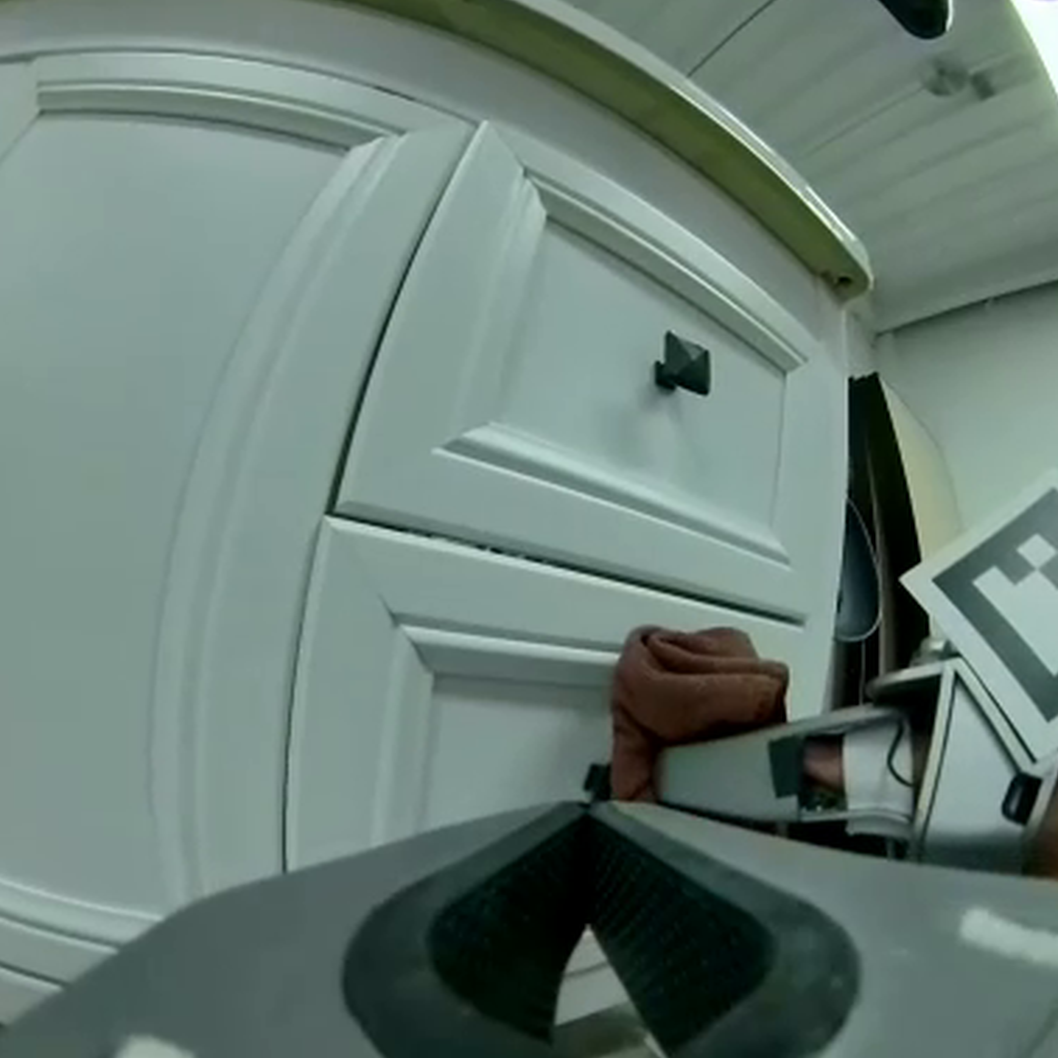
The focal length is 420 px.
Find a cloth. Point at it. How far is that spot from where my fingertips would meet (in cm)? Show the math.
Where the fingertips would meet: pixel (604, 785), depth ≈ 11.0 cm
Cloth: pixel (681, 687), depth ≈ 15.4 cm
Ahead = object depth - fingertip depth = 15.4 - 11.0 = 4.4 cm
Right of the fingertips ≈ 3.2 cm
Down from the fingertips ≈ -1.7 cm
Straight-line distance = sqrt(ahead^2 + right^2 + down^2) = sqrt(4.4^2 + 3.2^2 + (-1.7)^2) = 5.7 cm
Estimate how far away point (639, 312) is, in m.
0.206
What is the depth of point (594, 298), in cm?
19.1
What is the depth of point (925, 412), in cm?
203.9
